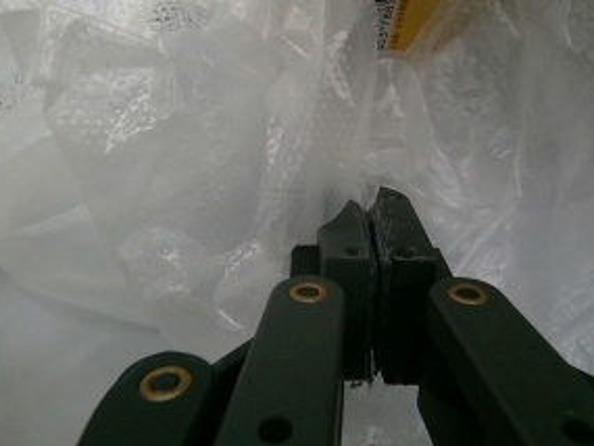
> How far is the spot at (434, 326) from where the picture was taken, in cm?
6.8 cm
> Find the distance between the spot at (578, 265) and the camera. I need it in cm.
11.9 cm
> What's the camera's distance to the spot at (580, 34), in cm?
14.4 cm
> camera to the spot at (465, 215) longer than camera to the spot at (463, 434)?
Yes
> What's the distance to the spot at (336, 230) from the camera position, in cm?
9.0 cm
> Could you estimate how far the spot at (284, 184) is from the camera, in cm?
10.3 cm
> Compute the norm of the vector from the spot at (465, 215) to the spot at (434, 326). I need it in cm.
7.1 cm
